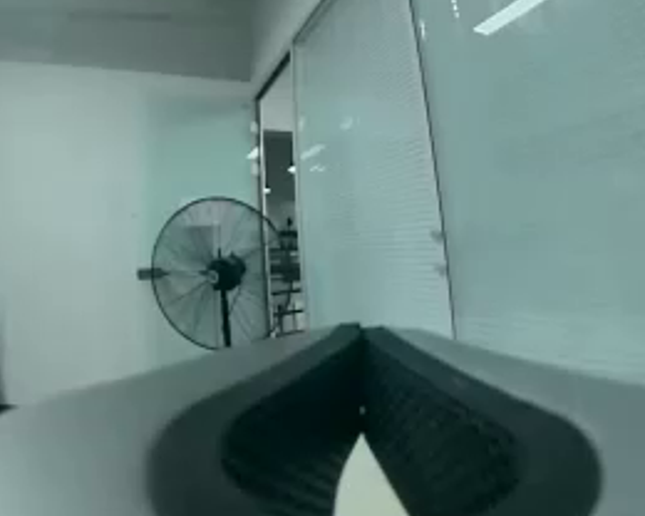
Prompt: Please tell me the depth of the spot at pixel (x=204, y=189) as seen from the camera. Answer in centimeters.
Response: 276.7 cm, roughly.

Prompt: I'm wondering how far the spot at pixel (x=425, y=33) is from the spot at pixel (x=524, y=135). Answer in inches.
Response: It's about 19.7 in.

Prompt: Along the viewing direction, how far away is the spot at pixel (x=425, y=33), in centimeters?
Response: Close to 96.9 cm.

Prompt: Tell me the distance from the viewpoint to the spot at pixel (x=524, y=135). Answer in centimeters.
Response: That's 73.6 cm.

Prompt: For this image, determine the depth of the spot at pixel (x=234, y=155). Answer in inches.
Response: Looks like 111.9 in.

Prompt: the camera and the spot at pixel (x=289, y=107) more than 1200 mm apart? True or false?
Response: true

